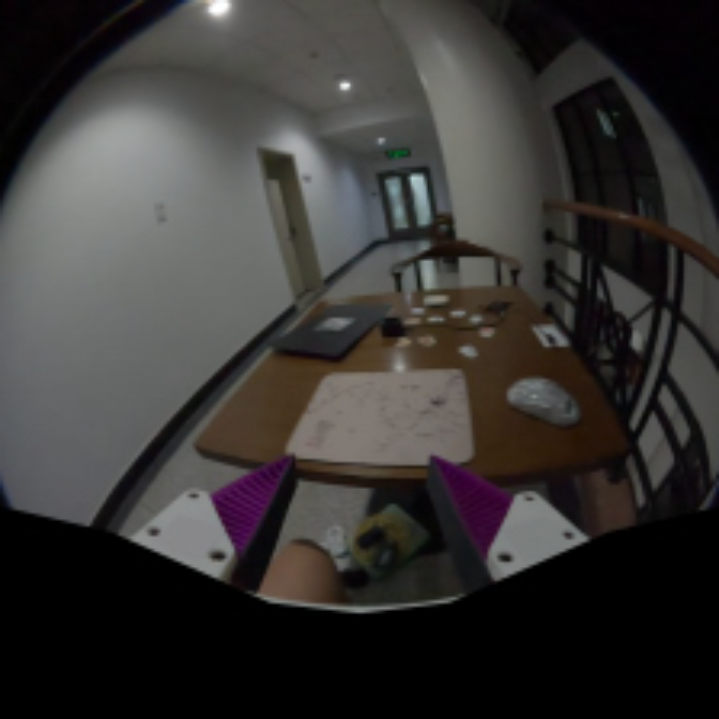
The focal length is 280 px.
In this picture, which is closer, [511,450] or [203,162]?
[511,450]

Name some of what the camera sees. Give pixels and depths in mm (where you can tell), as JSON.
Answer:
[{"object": "chair", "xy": [454, 248], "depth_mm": 1460}, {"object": "white patterned mouse mat", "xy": [383, 415], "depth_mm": 428}, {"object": "dark laptop", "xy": [322, 332], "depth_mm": 731}, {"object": "dark railing", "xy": [675, 287]}, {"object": "pale grey mouse", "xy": [547, 399], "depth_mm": 336}, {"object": "wooden table", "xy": [290, 402], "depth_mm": 504}]

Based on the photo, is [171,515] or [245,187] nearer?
[171,515]

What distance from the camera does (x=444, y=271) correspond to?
4.13m

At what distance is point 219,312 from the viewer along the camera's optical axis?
2182 mm

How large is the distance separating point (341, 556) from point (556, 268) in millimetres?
1867

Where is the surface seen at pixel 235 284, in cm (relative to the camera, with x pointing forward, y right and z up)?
(234.7, -114.1, 68.5)

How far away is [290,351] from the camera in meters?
0.68

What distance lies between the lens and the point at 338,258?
469.7 cm

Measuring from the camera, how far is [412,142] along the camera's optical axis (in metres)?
4.81

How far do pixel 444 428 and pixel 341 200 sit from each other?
5297mm

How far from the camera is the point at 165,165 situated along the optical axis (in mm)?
1251

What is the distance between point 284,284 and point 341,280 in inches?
54.30

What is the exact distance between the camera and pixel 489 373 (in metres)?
0.46

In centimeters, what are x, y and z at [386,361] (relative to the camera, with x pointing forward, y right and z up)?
(56.9, 5.4, -0.5)

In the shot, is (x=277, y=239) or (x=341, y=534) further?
(x=277, y=239)

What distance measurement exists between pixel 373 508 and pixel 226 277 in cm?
216.3

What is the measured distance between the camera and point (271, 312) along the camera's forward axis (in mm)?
2939
